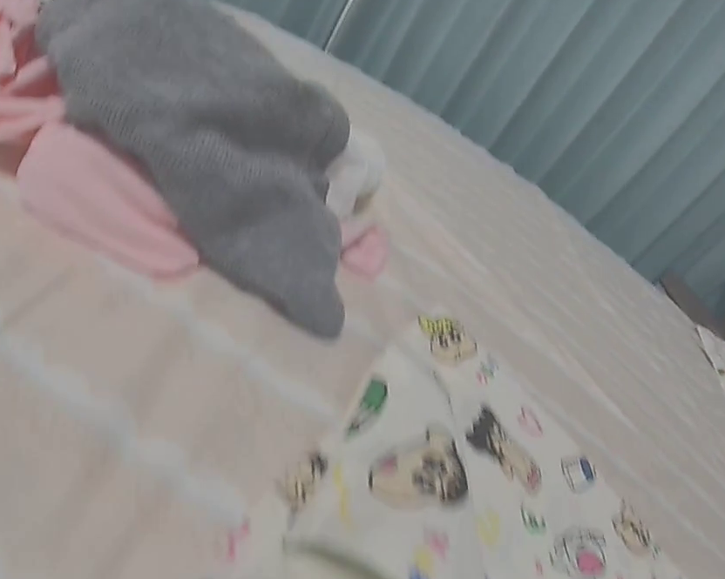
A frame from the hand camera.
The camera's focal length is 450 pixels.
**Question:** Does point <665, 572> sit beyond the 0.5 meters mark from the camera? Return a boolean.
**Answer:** False

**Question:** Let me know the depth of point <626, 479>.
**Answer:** I'd say 32.9 centimeters.

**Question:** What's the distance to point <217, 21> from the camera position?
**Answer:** 24.7 centimeters from the camera.

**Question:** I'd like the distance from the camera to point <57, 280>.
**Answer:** I'd say 20.4 centimeters.

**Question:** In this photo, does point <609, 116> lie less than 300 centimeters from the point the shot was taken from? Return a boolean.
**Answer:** True

